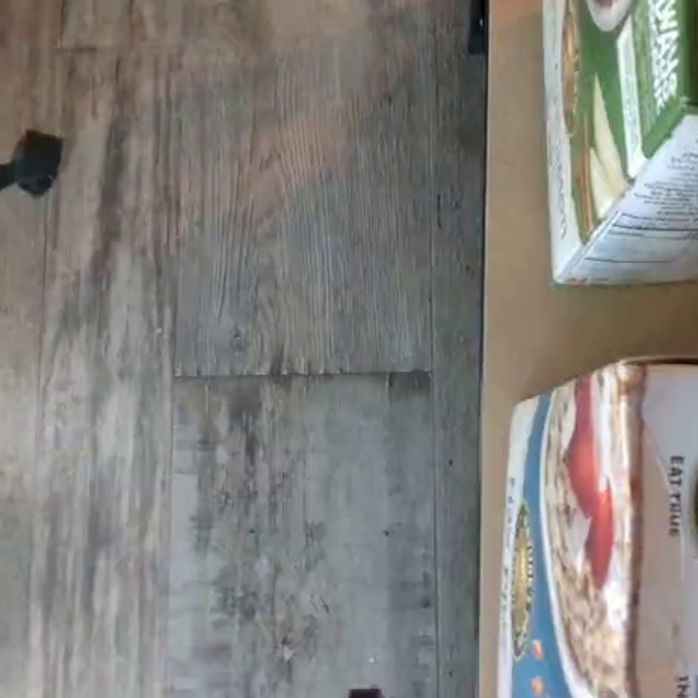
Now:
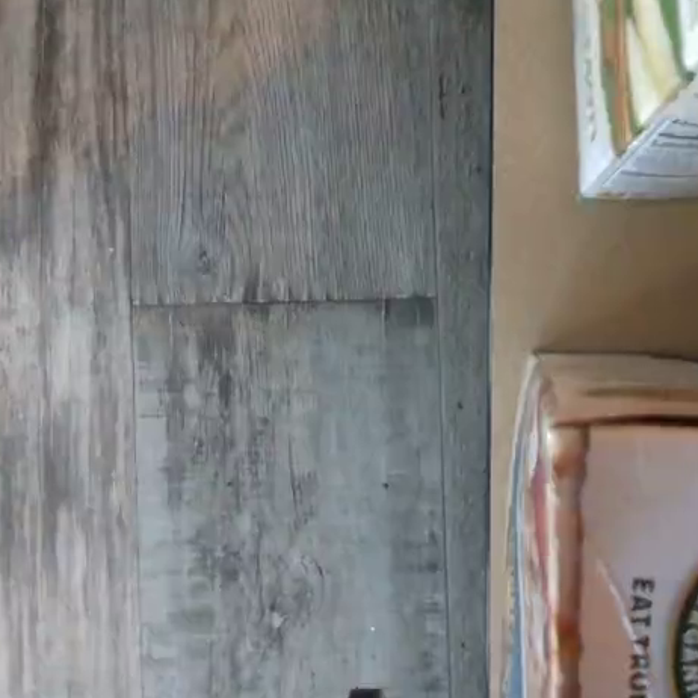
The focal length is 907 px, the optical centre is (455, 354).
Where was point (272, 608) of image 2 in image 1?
[284, 642]
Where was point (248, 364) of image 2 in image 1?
[271, 427]
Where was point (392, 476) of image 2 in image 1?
[392, 525]
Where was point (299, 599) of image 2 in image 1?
[308, 634]
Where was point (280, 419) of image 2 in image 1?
[296, 474]
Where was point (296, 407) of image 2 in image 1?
[311, 464]
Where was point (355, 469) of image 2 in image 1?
[361, 518]
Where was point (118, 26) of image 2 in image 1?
[175, 151]
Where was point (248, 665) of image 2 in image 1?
[261, 695]
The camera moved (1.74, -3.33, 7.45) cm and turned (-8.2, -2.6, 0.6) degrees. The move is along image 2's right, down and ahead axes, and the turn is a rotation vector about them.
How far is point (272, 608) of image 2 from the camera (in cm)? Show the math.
Same point in image 1: (284, 642)
Lens distortion: small
Corrected for the turn = (284, 642) rotated by (8.2, 2.6, -0.6) degrees = (334, 504)
Parallax in y = 504 - 608 = -104 px
Pixels from centre = 504 - 354 = 150 px
Depth = (focal length * move down - pixels from centre * move ahead) / parallax = (907 * (-3.33) - 150 * 7.45) / (-104) = (-3020.31 - 1117.5) / (-104) = -4137.81 / (-104) = 39.8 cm
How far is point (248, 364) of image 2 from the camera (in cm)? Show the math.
Same point in image 1: (271, 427)
Lens distortion: small
Corrected for the turn = (271, 427) rotated by (8.2, 2.6, -0.6) degrees = (314, 299)
Parallax in x = 314 - 248 = 66 px
Pixels from centre = 314 - 455 = -141 px
Depth = (focal length * move right - pixels from centre * move ahead) / parallax = (907 * 1.74 - (-141) * 7.45) / 66 = (1578.18 - (-1050.45)) / 66 = 2628.63 / 66 = 39.8 cm
